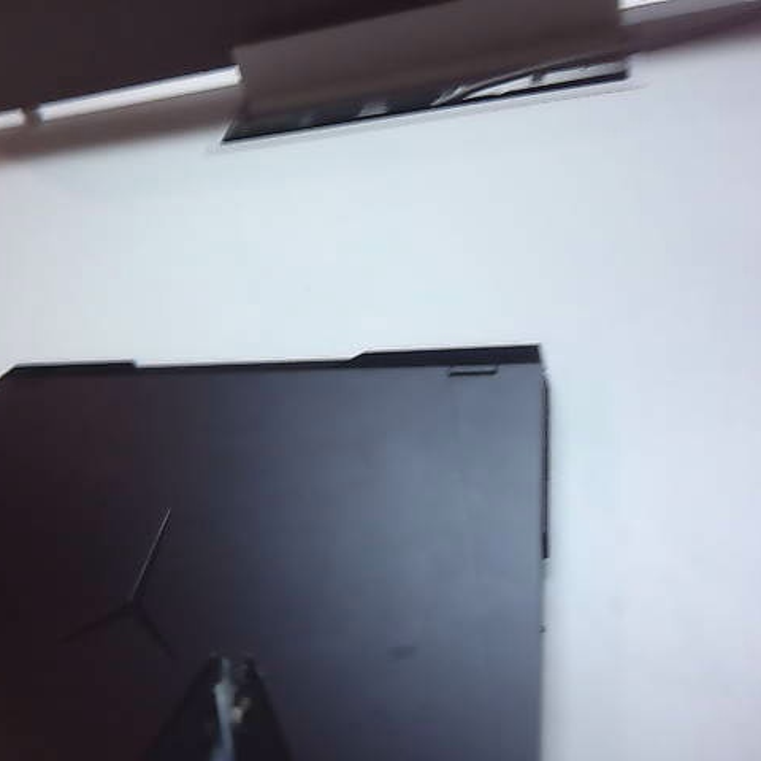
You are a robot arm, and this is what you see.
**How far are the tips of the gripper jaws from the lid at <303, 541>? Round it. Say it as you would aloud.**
Twenty-four centimetres.

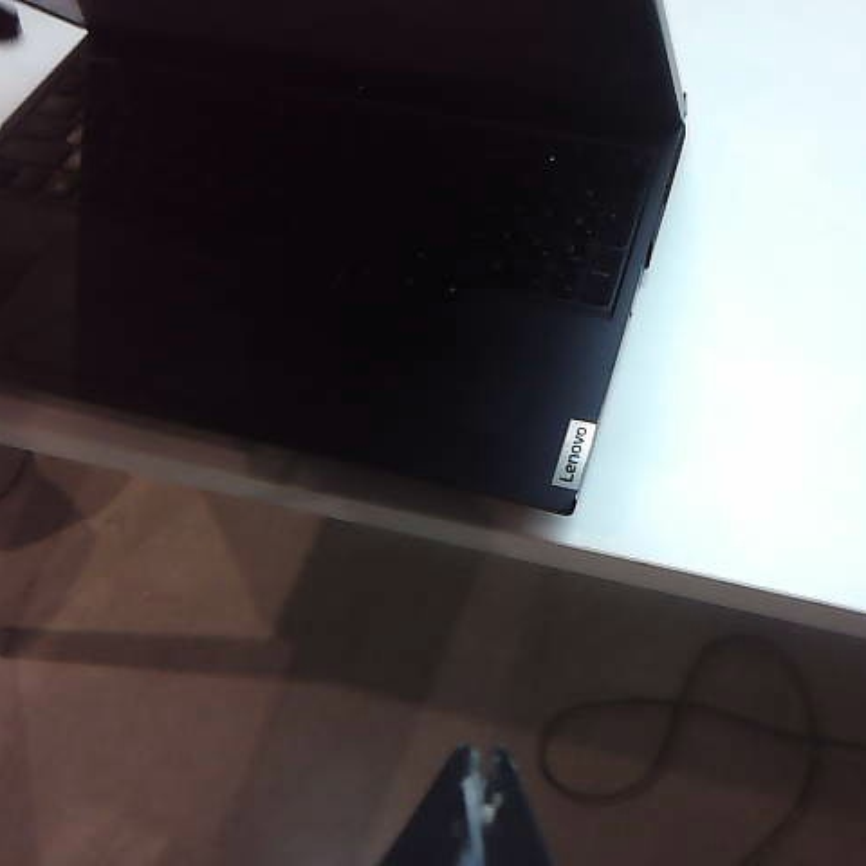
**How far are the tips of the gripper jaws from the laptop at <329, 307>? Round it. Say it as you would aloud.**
Thirty centimetres.

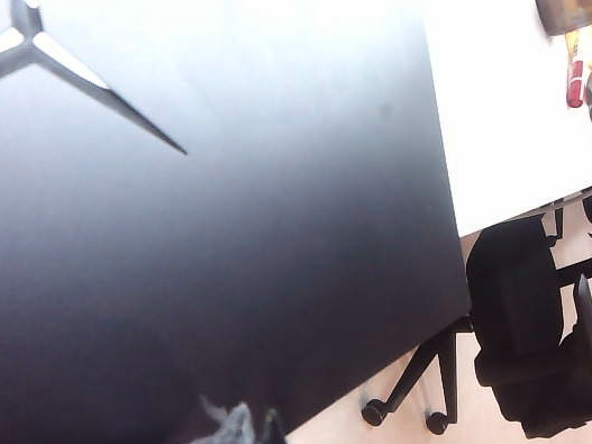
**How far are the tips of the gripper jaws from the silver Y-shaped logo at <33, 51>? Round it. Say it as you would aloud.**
Eight centimetres.

